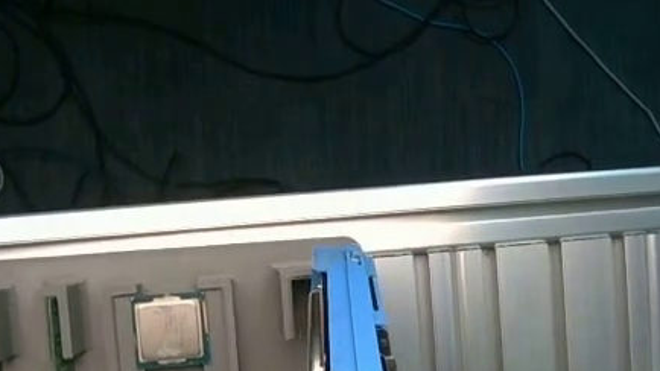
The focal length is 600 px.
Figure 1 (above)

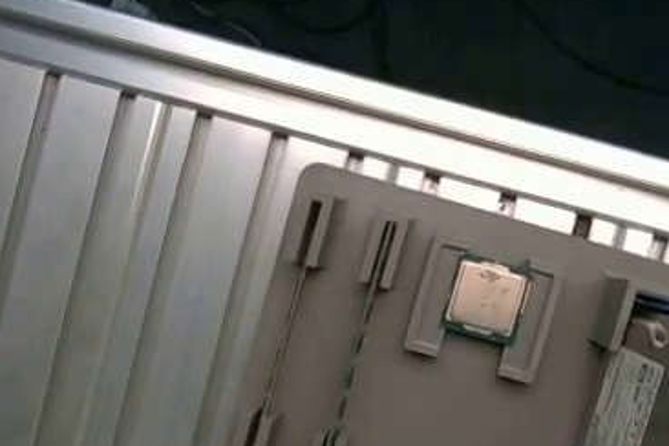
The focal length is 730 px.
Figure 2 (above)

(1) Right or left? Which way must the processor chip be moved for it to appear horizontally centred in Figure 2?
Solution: Left.
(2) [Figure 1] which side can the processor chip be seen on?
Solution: Left.
